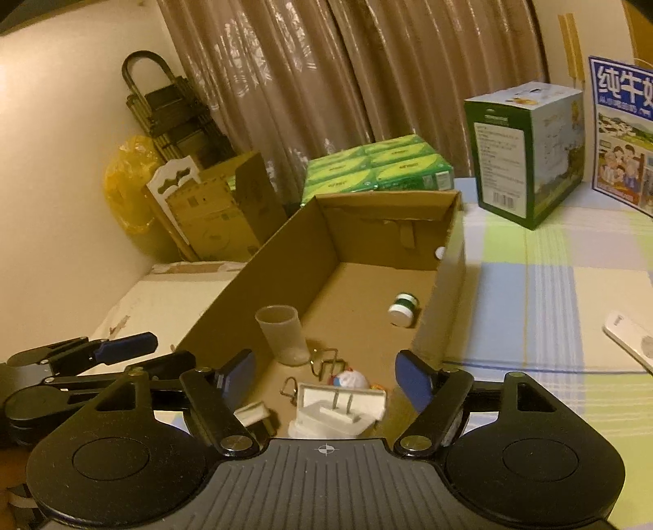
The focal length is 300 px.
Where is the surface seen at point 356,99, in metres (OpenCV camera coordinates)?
(0.144, -0.870, 1.260)

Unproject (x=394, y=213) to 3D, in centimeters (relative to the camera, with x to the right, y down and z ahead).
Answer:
(8.9, -8.8, 38.2)

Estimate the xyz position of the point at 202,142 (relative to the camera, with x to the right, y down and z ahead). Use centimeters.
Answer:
(-75.7, -86.0, 162.3)

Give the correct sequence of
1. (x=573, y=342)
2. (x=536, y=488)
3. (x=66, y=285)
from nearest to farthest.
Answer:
(x=536, y=488) < (x=573, y=342) < (x=66, y=285)

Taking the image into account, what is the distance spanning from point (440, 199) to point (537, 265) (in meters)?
0.18

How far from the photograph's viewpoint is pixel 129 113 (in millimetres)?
1231

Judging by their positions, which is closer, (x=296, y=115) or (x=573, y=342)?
(x=573, y=342)

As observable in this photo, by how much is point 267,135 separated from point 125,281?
1.14 meters

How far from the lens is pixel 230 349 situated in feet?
1.08

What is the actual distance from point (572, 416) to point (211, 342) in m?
0.32

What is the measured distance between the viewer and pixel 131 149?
3.839 ft

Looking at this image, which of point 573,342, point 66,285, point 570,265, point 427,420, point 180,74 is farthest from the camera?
point 180,74

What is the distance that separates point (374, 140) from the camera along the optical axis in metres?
1.39

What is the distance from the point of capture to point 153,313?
1147 millimetres

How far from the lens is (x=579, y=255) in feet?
1.10

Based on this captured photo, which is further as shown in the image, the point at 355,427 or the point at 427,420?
the point at 355,427

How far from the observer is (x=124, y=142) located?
124.7cm

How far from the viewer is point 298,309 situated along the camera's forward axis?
1.410 feet

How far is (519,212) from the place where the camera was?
41.5 cm

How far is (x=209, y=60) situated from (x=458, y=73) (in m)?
1.36

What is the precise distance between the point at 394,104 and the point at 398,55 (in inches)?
9.73

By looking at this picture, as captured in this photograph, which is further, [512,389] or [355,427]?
[355,427]

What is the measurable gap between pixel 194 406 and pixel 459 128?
1.48 m
